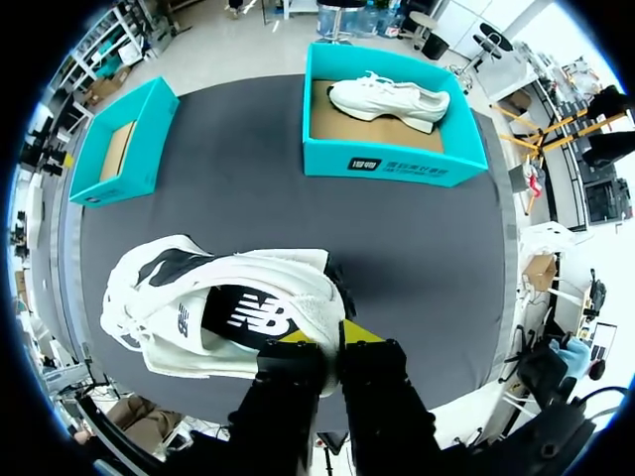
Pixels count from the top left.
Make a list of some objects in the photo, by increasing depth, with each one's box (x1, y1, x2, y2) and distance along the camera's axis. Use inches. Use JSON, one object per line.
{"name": "white sneaker", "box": [327, 71, 449, 134], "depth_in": 14.6}
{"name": "teal shoe box", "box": [303, 44, 488, 187], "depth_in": 15.6}
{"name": "cardboard box", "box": [311, 80, 444, 153], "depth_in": 16.8}

